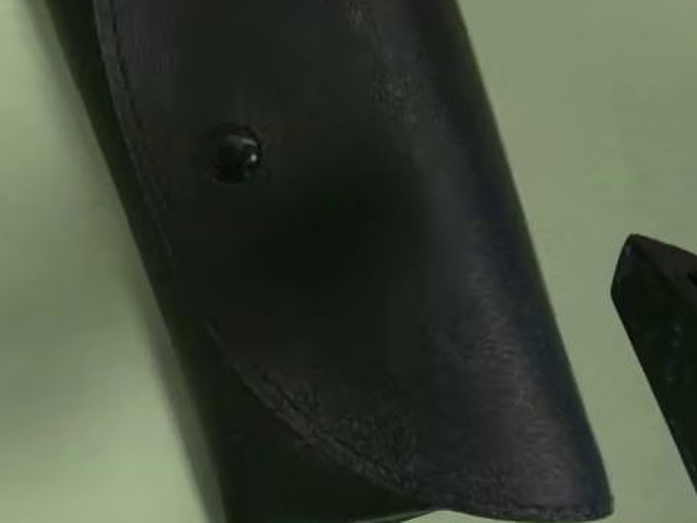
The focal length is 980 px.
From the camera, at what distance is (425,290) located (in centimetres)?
18.1

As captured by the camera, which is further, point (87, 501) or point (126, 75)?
point (87, 501)

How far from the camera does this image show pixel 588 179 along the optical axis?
230mm

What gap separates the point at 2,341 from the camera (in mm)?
189

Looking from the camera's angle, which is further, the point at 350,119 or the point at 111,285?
the point at 111,285

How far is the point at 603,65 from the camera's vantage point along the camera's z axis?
230 millimetres

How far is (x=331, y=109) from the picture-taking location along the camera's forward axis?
174 millimetres

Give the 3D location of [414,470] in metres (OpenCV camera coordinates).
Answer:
(0.011, 0.039, 0.185)

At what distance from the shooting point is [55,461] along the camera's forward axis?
19.2cm

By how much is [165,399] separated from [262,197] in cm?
5.2

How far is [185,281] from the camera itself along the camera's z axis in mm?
176

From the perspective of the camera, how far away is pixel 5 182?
0.188m

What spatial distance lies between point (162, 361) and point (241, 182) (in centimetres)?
4.7

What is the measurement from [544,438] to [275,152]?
0.072 meters

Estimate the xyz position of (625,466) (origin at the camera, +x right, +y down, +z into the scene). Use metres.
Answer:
(0.061, 0.047, 0.234)

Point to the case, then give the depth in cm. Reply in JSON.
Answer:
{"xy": [299, 146], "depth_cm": 17.4}

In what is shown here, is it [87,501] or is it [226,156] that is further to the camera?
[87,501]

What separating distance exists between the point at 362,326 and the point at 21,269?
0.069 metres
